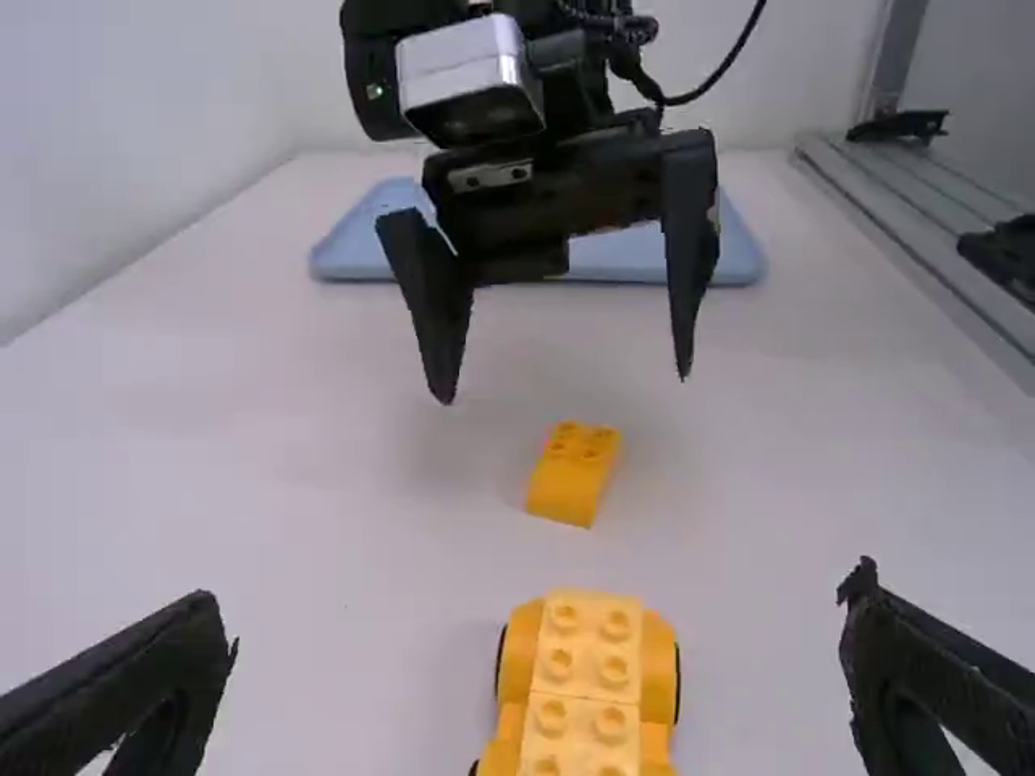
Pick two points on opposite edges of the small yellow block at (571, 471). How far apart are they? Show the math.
Real span ≈ 3.4 cm
Edges: (538, 459), (606, 484)
Span in pixels = √((606 − 538)² + (484 − 459)²) = 72 px
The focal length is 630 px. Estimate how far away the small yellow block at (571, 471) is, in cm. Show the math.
Distance from the camera = focal length × real span ÷ span in pixels = 630 × 3.4 ÷ 72 = 29.8 cm
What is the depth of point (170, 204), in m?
0.640
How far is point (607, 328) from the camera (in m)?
0.443
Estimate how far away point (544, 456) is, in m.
0.299
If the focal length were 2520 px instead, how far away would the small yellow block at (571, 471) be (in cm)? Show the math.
Distance from the camera = focal length × real span ÷ span in pixels = 2520 × 3.4 ÷ 72 = 119.0 cm
